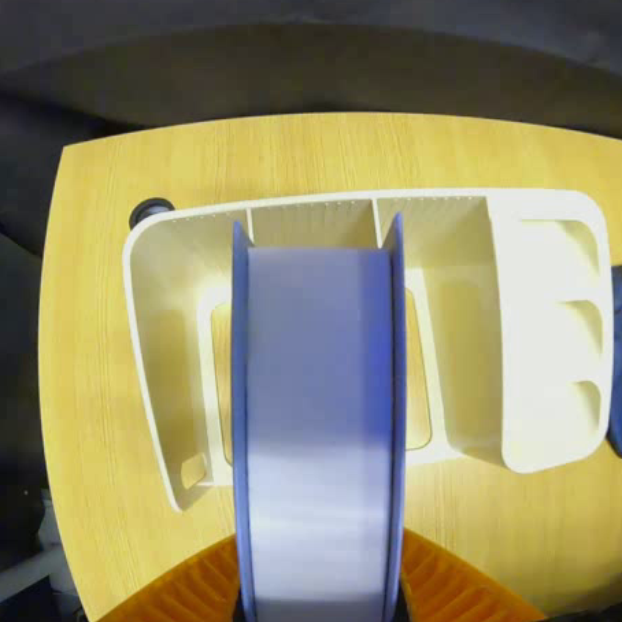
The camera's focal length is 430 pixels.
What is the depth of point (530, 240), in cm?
27.0
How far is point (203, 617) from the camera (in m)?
0.08
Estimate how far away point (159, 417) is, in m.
0.27
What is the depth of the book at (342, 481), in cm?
10.6
